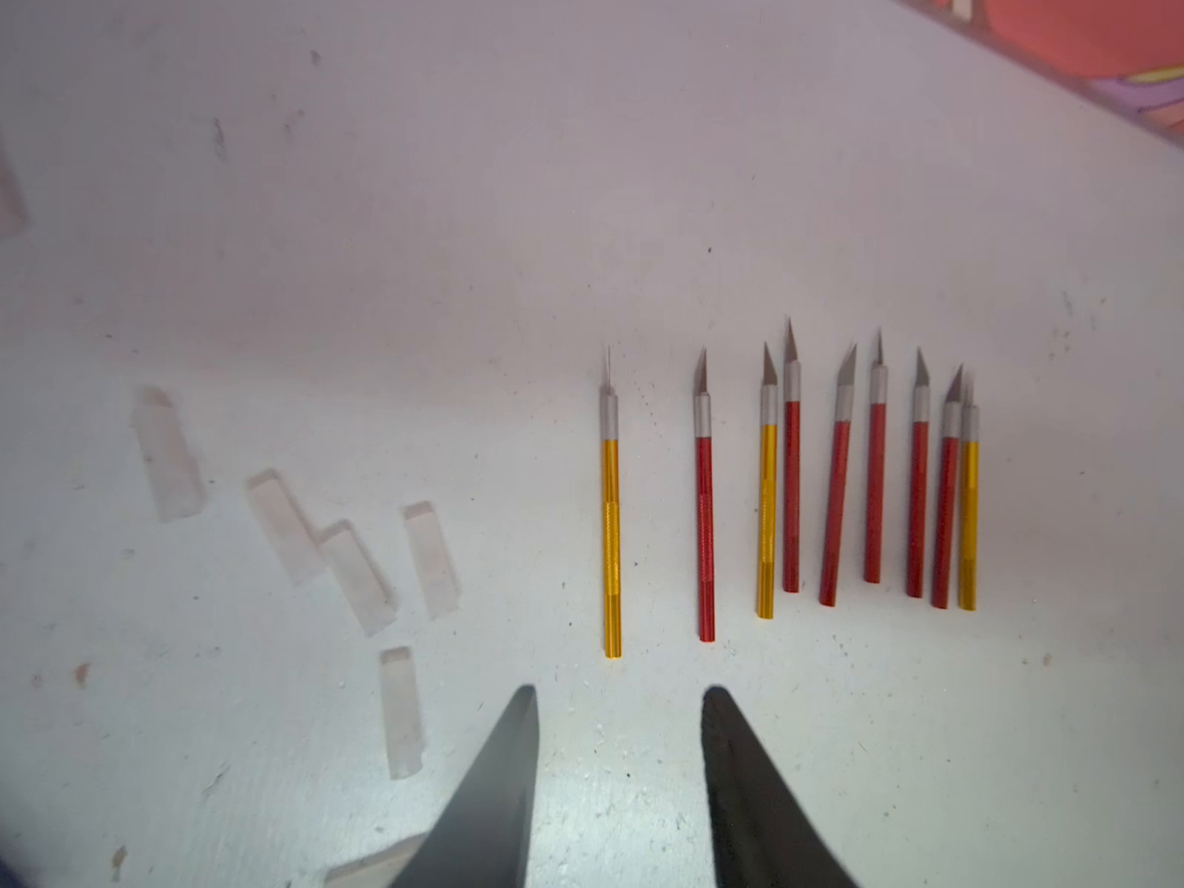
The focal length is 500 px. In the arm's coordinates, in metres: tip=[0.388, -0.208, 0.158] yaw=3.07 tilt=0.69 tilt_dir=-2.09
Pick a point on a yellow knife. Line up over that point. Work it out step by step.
Yellow knife: pixel (612, 538)
Where the gripper would land: (517, 600)
Gap right in the image ≈ 0.043 m
Gap up in the image ≈ 0.025 m
Image right, in the arm's axes = (cos(yaw), sin(yaw)) = (cos(3.07), sin(3.07)) = (-0.997, 0.072)
Image up, in the arm's axes = (-sin(yaw), cos(yaw)) = (-0.072, -0.997)
Move = gap right × image right + gap up × image up = 0.043 × (-0.997, 0.072) + 0.025 × (-0.072, -0.997) = (-0.045, -0.022) m
New position = tip + move = (0.388, -0.208) + (-0.045, -0.022) = (0.343, -0.230) m
Length of the move = √((-0.045)² + (-0.022)²) = 0.050 m
Lined up to begin with (within 0.02 m)? 0.050 ≥ 0.02, so no
